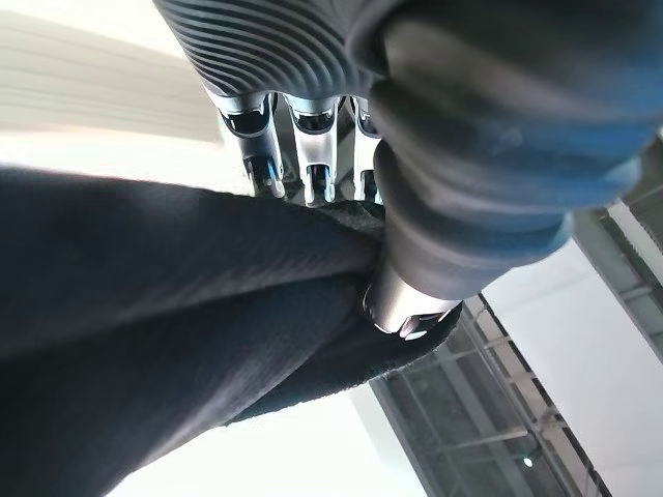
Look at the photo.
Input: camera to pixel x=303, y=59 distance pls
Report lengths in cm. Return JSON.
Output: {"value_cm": 7.3}
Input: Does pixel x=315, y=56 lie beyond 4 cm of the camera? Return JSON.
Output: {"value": true}
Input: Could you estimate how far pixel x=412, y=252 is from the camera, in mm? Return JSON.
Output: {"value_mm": 69}
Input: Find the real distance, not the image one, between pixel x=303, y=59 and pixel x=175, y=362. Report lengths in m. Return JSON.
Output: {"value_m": 0.072}
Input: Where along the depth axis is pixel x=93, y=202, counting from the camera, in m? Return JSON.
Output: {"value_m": 0.056}
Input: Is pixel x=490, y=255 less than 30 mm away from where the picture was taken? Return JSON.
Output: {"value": false}
